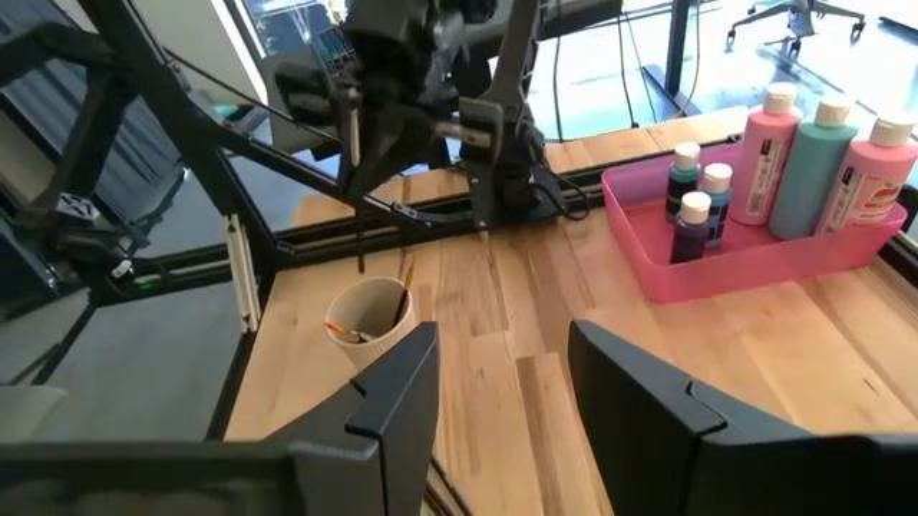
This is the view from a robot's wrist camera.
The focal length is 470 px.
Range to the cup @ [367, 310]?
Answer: Approx. 46.0 centimetres
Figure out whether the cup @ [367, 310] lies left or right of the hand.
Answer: Left
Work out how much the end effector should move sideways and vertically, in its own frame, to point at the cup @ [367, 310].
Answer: Left: 11.0 centimetres, down: 15.4 centimetres
